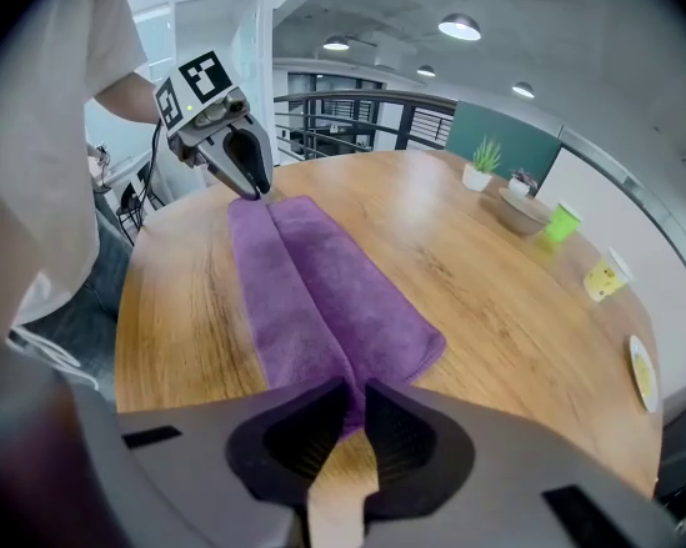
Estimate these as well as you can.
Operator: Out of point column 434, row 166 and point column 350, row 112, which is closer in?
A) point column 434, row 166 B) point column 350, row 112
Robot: A
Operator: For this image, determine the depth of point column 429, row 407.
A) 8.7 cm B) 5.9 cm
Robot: B
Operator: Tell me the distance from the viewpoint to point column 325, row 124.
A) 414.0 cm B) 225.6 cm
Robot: A
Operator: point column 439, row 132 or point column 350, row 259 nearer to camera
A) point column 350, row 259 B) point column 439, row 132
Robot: A
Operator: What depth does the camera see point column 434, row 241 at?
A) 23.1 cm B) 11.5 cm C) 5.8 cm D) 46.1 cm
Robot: A
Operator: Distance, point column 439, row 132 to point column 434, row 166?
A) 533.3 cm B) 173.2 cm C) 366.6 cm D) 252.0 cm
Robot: A
